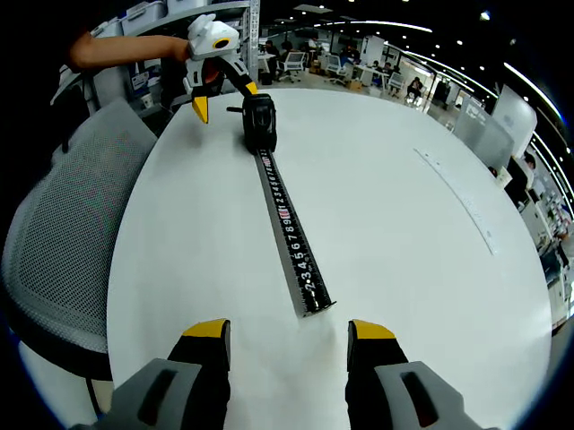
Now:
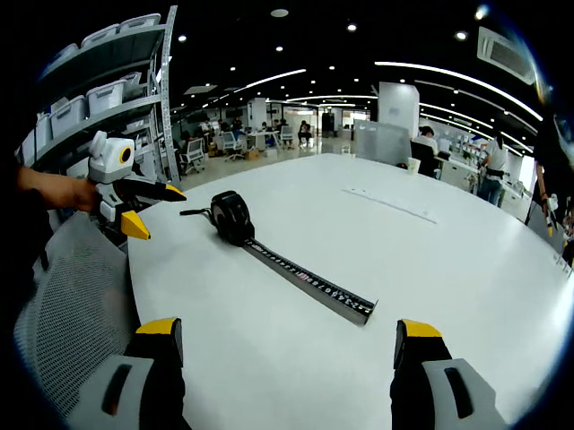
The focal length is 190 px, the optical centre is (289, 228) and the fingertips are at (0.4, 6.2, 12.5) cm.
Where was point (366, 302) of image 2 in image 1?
[324, 293]
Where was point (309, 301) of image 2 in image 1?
[270, 247]
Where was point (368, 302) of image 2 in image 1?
[326, 294]
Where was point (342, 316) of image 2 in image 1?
[288, 290]
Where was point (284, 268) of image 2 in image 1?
[273, 194]
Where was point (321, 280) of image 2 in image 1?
[298, 230]
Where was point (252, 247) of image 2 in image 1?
[262, 159]
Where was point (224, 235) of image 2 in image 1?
[245, 138]
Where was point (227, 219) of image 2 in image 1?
[248, 121]
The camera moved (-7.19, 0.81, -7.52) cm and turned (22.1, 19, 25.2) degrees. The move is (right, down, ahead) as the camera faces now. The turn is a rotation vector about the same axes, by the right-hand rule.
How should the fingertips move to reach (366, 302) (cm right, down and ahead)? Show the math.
In image 1: (324, 293)
Lens distortion: too large to triangulate
Depth by eye: about 19.4 cm
Right of the camera: about 8.8 cm
Down from the camera: about 8.5 cm
Offset = (right, down, depth) - fingertips = (8.8, 8.5, 19.4) - (0.4, 6.2, 12.5) = (8.4, 2.3, 6.9) cm
Is that point where the fingertips would close? no
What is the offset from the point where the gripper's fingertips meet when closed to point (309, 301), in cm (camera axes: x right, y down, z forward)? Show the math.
In image 1: (270, 247)
Lens distortion: small
Corrected for the turn = (270, 247) rotated by (-22.1, -19, -25.2) degrees = (227, 356)
Disparity in x = 227 - 309 = -82 px
Pixels from centre = 227 - 289 = -62 px
Depth = (focal length * move right - pixels from centre * move ahead) / disparity = (190 * (-7.19) - (-62) * (-7.52)) / (-82) = (-1366.1 - 466.24) / (-82) = -1832.34 / (-82) = 22.3 cm
Right of the camera: about 2.5 cm
Down from the camera: about 9.1 cm
Offset = (right, down, depth) - fingertips = (2.5, 9.1, 22.3) - (0.4, 6.2, 12.5) = (2.1, 2.9, 9.8) cm
Is that point where the fingertips would close? no
